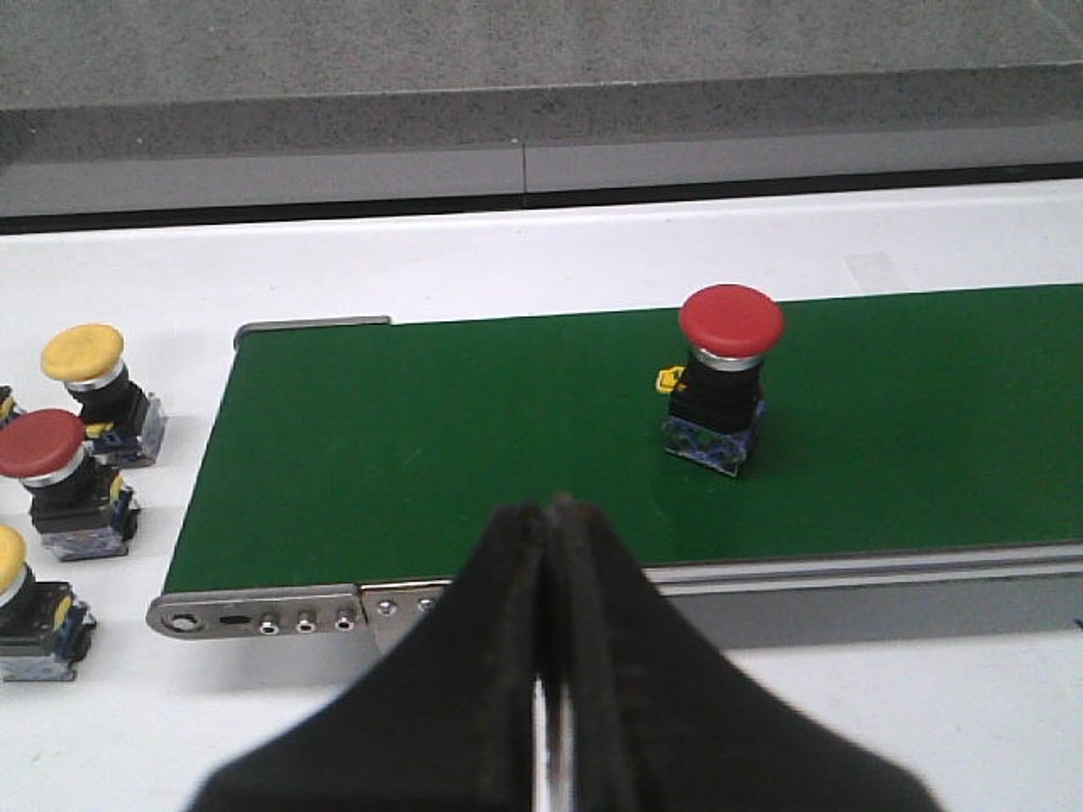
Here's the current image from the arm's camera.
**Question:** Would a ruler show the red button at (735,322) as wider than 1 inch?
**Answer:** yes

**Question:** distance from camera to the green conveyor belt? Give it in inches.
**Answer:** 14.2

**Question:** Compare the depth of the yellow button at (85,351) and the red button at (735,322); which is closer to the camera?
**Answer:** red button

